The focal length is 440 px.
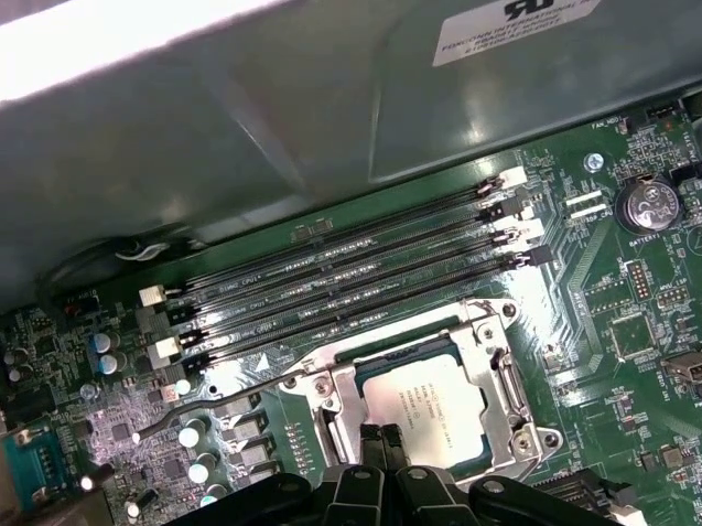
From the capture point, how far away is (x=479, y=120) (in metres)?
0.13

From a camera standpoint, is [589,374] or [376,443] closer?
[376,443]

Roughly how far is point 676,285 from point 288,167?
16.4cm

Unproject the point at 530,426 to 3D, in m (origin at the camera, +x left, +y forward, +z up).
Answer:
(-0.071, 0.171, -0.065)

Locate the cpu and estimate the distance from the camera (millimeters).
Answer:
[421, 409], 169 millimeters

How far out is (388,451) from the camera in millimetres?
132

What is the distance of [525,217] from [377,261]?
0.06 meters

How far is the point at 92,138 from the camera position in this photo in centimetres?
7.0

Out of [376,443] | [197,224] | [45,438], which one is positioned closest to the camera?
[376,443]

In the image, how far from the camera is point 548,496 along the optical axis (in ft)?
0.32

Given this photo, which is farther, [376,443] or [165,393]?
[165,393]

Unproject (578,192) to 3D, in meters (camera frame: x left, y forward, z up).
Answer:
(-0.093, 0.178, 0.029)

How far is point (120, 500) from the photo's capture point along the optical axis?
17.9cm

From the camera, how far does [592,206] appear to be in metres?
0.18

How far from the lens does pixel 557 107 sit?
145mm

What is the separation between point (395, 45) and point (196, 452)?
172mm

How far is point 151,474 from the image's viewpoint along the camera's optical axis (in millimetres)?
179

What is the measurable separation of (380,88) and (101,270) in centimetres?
13.9
